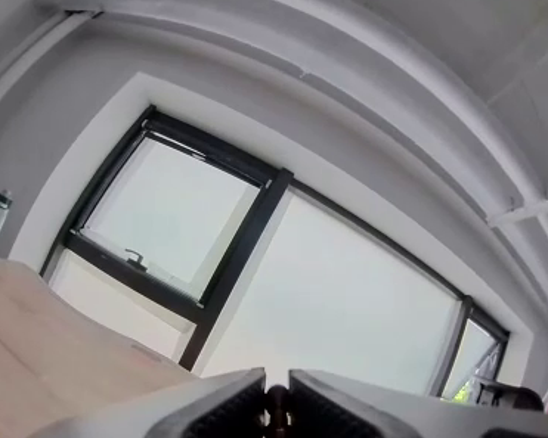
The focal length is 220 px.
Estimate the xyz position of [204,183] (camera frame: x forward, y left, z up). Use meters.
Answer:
(1.253, 0.392, 0.208)

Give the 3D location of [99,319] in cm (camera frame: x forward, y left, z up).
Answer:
(91.4, 92.4, -49.0)

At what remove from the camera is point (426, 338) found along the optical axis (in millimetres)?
1260

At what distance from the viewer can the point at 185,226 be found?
3.827 feet

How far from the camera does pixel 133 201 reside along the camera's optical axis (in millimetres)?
1147

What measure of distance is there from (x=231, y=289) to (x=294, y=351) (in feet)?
1.666

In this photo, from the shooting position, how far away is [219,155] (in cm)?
127.2

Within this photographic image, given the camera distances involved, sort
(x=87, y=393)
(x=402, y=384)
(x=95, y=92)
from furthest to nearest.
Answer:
(x=402, y=384) > (x=95, y=92) > (x=87, y=393)

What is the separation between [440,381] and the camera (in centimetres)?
110.3

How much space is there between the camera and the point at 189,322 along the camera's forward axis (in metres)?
0.990

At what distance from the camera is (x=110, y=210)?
1106mm

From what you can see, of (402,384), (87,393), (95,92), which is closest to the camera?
(87,393)

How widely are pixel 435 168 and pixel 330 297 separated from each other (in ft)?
3.000

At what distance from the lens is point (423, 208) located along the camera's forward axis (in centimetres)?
112.1

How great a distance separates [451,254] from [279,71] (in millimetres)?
1364

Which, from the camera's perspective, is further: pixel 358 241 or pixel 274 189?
pixel 358 241

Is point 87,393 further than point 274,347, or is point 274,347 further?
point 274,347

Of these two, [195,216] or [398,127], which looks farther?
[195,216]

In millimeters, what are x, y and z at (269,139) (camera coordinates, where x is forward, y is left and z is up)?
(1127, 22, 405)

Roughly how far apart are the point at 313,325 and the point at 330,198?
29.68 inches

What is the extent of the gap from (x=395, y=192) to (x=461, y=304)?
1183mm

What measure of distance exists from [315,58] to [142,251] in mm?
1221

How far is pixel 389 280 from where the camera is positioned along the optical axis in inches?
52.22
